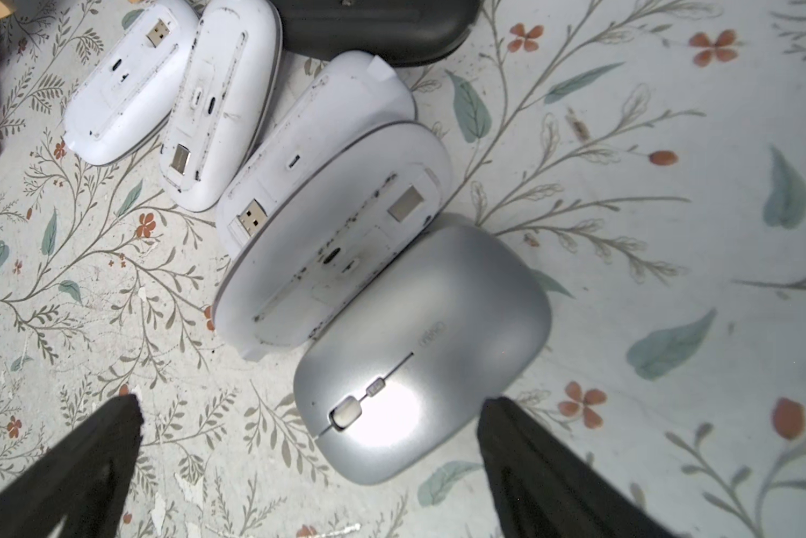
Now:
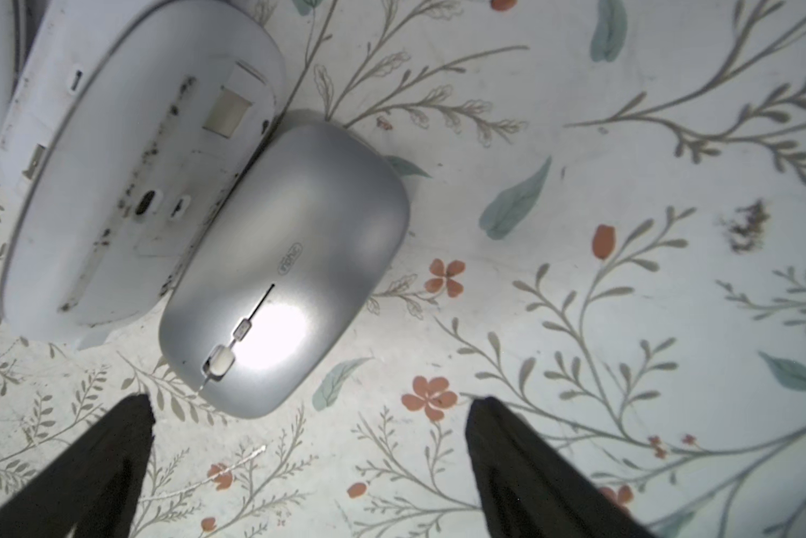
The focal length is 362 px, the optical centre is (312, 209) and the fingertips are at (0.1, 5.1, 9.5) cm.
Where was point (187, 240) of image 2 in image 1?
[344, 296]
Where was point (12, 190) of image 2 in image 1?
[224, 226]
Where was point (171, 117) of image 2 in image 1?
[373, 198]
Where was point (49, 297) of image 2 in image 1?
[250, 306]
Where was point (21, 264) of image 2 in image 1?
[241, 276]
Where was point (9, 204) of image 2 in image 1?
[210, 237]
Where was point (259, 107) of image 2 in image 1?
[428, 205]
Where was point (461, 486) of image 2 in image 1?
out of view
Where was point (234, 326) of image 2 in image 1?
[369, 382]
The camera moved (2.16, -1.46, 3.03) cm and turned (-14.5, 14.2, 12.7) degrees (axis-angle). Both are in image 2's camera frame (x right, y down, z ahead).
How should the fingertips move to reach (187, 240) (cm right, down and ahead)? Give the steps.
Same point in image 1: (344, 296)
Lens distortion: small
Without the rotation = (344, 296) rotated by (14.5, -14.2, -12.7) degrees = (262, 204)
Disparity in x = 262 - 187 = 75 px
Pixels from centre = 262 - 312 = -50 px
Depth = (focal length * move right - pixels from centre * move ahead) / disparity = (362 * 2.16 - (-50) * 3.03) / 75 = (781.92 - (-151.5)) / 75 = 933.42 / 75 = 12.4 cm
Right of the camera = (x - centre x) * depth / focal length = (187 - 312) * 12.4 / 362 = -4.3 cm
Down from the camera = (y - centre y) * depth / focal length = (240 - 209) * 12.4 / 362 = 1.1 cm
From the fingertips = (right, down, depth) - fingertips = (-4.3, 1.1, 12.4) - (0.1, 5.1, 9.5) = (-4.4, -4.0, 2.9) cm
Would the fingertips close on that exact spot? no
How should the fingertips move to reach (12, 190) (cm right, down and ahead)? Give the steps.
Same point in image 1: (224, 226)
Lens distortion: small
Without the rotation = (224, 226) rotated by (14.5, -14.2, -12.7) degrees = (115, 163)
Disparity in x = 115 - 12 = 103 px
Pixels from centre = 115 - 312 = -197 px
Depth = (focal length * move right - pixels from centre * move ahead) / disparity = (362 * 2.16 - (-197) * 3.03) / 103 = (781.92 - (-596.91)) / 103 = 1378.83 / 103 = 13.4 cm
Right of the camera = (x - centre x) * depth / focal length = (12 - 312) * 13.4 / 362 = -11.1 cm
Down from the camera = (y - centre y) * depth / focal length = (190 - 209) * 13.4 / 362 = -0.7 cm
From the fingertips = (right, down, depth) - fingertips = (-11.1, -0.7, 13.4) - (0.1, 5.1, 9.5) = (-11.2, -5.8, 3.9) cm
Would the fingertips close on that exact spot? no
